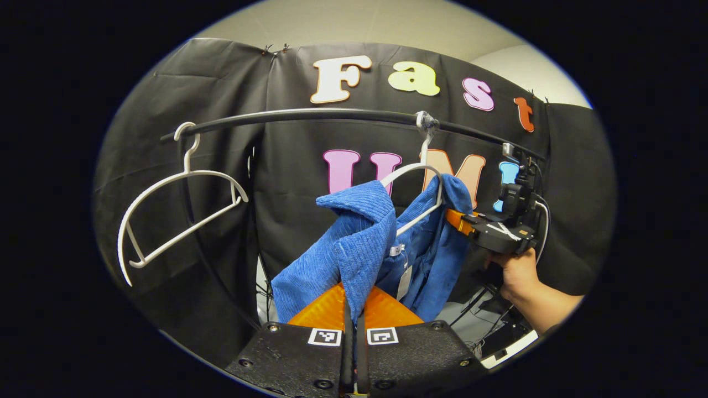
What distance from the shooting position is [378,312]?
0.087 metres

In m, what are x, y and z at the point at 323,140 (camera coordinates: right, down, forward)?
(-0.115, -0.273, 0.642)

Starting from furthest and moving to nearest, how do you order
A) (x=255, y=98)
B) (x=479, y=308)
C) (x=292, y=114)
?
(x=479, y=308) > (x=255, y=98) > (x=292, y=114)

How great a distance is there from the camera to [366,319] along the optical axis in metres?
0.079

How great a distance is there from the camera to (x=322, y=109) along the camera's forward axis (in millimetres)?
187

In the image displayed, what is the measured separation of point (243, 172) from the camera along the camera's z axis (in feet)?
1.911

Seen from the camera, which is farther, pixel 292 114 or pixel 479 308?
pixel 479 308

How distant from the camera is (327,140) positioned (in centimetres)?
64.2

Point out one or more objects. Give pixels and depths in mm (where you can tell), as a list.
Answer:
- white plastic hanger [424, 153]
- black rail [310, 116]: 188 mm
- blue corduroy garment [359, 243]

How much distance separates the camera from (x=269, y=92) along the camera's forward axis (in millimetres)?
592

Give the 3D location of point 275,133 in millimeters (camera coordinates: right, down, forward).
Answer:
(-315, -318, 623)

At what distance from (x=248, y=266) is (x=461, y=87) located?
1.371 m

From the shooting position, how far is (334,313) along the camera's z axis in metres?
0.084

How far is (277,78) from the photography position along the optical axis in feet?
1.892

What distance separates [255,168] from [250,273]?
54.9 cm

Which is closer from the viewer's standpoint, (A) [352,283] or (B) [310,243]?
(A) [352,283]

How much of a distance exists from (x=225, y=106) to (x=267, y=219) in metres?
0.576

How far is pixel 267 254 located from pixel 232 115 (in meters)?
0.723
